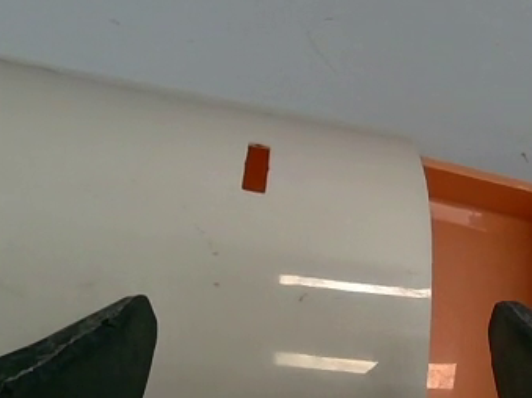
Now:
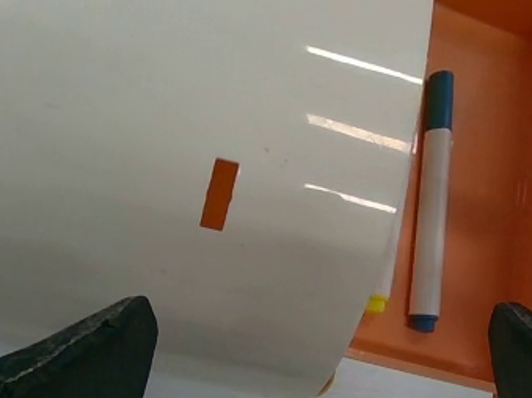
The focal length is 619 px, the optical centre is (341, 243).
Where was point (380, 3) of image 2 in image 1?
[368, 298]
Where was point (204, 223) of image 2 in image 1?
out of view
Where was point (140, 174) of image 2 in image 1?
out of view
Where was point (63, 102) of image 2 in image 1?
out of view
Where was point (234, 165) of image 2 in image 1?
out of view
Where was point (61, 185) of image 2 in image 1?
out of view
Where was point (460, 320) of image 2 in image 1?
out of view
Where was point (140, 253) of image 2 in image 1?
out of view
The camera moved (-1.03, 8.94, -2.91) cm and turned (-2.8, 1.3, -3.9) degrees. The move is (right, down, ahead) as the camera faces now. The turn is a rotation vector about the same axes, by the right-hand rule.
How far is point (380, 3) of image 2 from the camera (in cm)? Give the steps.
Same point in image 1: (368, 298)
Lens distortion: small
Corrected for the turn = (368, 298) rotated by (2.8, -1.3, 3.9) degrees = (351, 269)
Shift in y = 269 - 3 = 266 px
Pixels from centre = 269 - 243 = 26 px
Depth = (focal length * move down - pixels from centre * move ahead) / shift = (619 * 8.94 - 26 * (-2.91)) / 266 = (5533.86 - (-75.66)) / 266 = 5609.52 / 266 = 21.1 cm
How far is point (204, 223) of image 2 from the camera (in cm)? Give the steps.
Same point in image 1: out of view, so can't triangulate
Estimated depth ≈ 19.3 cm
